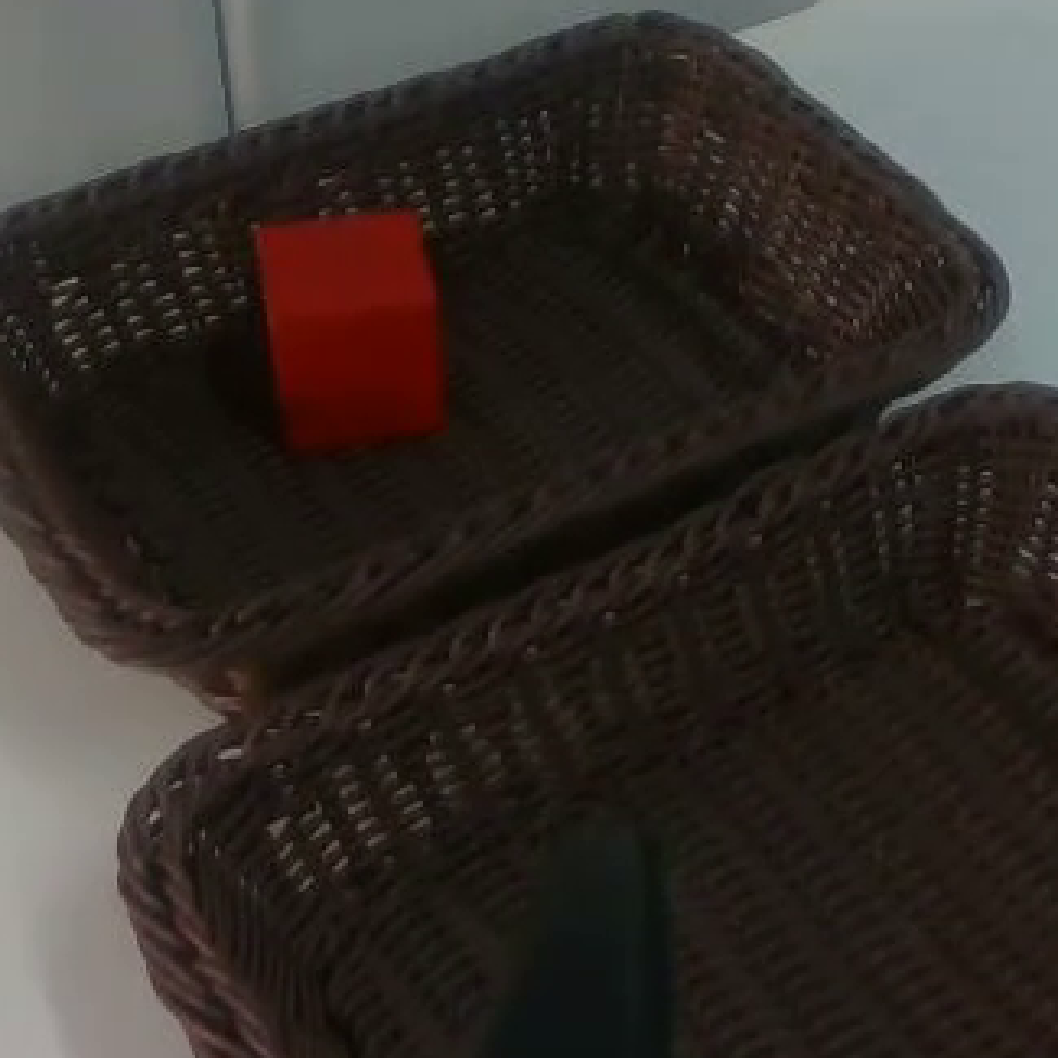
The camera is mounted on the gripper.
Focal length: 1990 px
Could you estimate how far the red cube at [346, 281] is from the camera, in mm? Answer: about 581 mm
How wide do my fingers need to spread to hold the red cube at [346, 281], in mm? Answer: about 48 mm
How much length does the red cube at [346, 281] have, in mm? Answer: about 68 mm
